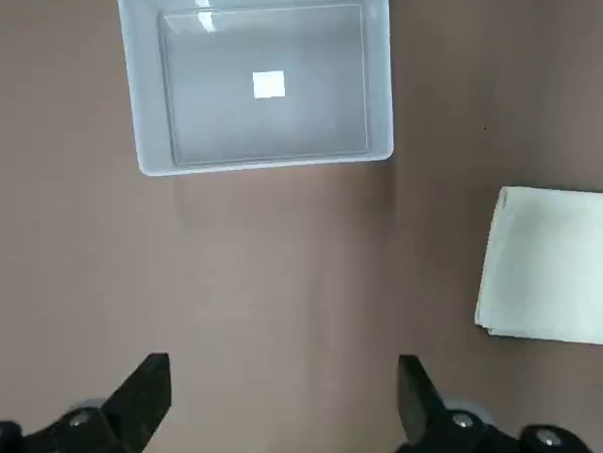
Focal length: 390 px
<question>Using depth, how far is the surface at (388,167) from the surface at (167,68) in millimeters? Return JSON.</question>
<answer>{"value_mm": 359}</answer>
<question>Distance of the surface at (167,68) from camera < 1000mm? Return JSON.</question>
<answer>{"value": true}</answer>
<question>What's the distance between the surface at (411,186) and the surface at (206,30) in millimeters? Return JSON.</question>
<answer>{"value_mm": 379}</answer>
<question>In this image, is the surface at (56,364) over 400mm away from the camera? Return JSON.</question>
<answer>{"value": true}</answer>
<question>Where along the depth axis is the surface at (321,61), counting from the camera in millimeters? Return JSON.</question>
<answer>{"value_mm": 573}</answer>
